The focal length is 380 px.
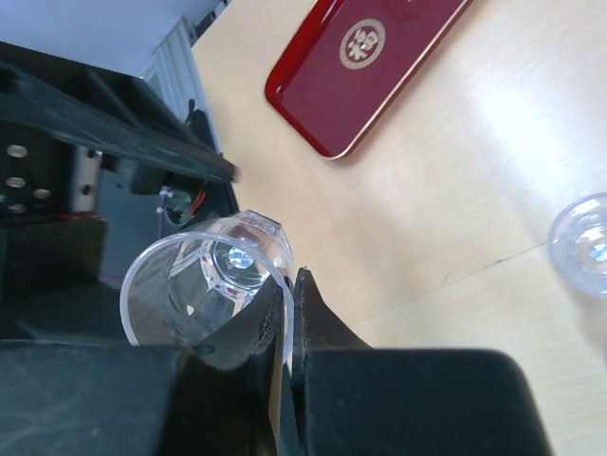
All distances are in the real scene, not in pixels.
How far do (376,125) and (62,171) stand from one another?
298 mm

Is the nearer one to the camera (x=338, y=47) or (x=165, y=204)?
(x=338, y=47)

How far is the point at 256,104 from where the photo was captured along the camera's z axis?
50.4cm

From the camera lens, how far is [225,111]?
21.27 inches

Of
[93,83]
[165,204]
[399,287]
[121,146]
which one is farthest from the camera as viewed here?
[165,204]

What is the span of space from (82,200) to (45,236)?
2.5 cm

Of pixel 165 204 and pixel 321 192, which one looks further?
pixel 165 204

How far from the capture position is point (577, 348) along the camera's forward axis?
27.8 centimetres

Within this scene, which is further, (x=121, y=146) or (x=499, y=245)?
(x=499, y=245)

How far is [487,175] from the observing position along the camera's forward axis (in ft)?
1.07

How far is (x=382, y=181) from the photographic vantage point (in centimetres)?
38.4

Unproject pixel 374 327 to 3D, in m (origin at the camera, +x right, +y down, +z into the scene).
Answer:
(0.069, 0.097, 0.376)

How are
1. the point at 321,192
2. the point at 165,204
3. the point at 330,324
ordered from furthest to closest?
the point at 165,204
the point at 321,192
the point at 330,324

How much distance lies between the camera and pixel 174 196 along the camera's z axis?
1.865 feet

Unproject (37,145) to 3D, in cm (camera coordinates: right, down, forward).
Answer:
(-12.0, -3.8, 16.6)

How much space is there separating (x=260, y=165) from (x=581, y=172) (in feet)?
1.12

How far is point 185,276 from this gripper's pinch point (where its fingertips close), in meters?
0.05

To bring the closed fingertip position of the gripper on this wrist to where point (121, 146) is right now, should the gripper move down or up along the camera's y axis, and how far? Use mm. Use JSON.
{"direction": "up", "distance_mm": 50}

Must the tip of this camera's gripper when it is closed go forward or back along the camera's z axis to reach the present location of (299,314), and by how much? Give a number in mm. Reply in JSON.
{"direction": "back", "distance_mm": 51}

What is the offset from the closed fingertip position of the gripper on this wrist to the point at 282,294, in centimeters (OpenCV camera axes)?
(-0.2, 0.0, -3.4)

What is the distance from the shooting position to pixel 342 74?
42.1 cm

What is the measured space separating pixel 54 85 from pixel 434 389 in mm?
179

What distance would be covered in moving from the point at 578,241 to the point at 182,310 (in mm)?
289

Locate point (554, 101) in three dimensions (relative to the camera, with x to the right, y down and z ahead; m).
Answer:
(0.202, -0.105, 0.300)

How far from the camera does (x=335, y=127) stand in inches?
16.52

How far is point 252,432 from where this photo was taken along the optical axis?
0.202ft

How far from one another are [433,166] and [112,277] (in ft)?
1.88
